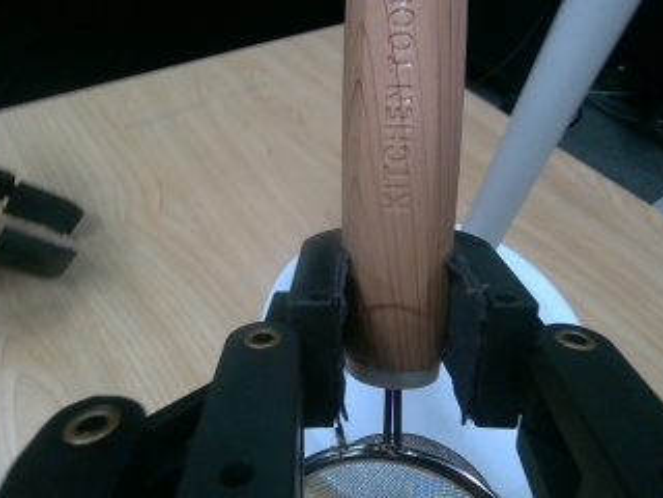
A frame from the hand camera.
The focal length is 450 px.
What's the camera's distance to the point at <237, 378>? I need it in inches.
2.4 in.
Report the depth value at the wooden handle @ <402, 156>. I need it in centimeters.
8.6 cm.
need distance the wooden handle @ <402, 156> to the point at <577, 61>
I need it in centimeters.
8.4 cm.
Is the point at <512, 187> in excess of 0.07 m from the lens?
Yes.
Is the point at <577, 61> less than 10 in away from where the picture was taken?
Yes.
